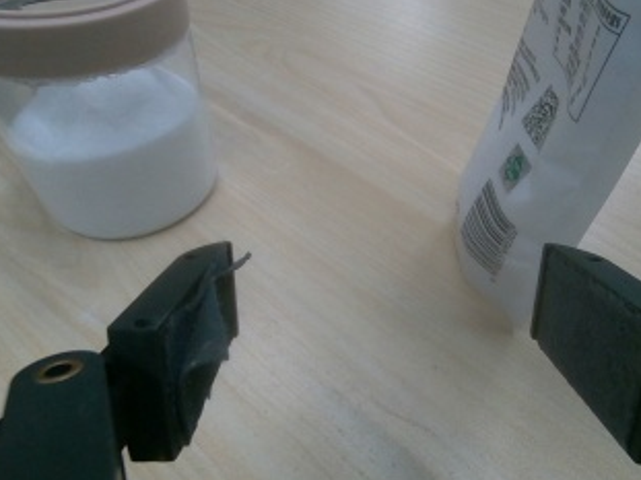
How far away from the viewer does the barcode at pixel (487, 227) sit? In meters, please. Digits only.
0.161
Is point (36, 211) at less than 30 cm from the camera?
yes
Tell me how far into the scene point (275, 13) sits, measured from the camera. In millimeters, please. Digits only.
371
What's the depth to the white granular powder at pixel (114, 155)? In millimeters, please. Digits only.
169
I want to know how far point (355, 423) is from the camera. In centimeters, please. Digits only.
14.8
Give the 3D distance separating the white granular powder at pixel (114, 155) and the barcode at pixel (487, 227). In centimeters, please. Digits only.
14.0
